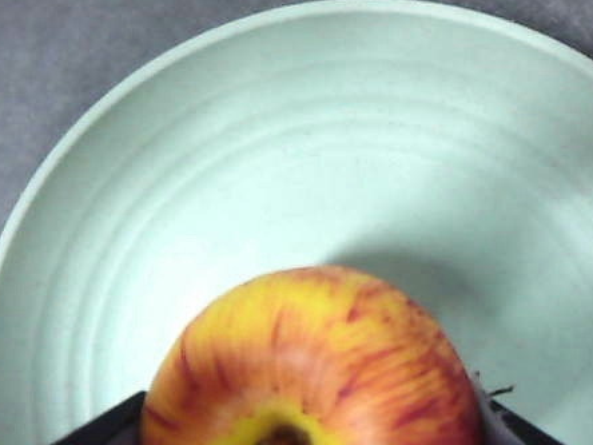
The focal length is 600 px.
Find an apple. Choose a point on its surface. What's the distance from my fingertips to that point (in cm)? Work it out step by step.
Where the fingertips would meet: at (313, 409), depth: about 13.4 cm
Apple: at (310, 425), depth: about 10.5 cm
Ahead = object depth - fingertip depth = 10.5 - 13.4 = -2.9 cm
Right of the fingertips: about 0.0 cm
Down from the fingertips: about -0.3 cm
Total distance = sqrt(ahead^2 + right^2 + down^2) = sqrt((-2.9)^2 + 0.0^2 + (-0.3)^2) = 2.9 cm
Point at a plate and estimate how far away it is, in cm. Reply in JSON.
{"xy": [432, 147], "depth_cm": 15.8}
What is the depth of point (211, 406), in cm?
10.7
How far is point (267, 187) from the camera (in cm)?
16.7
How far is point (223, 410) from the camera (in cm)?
10.6
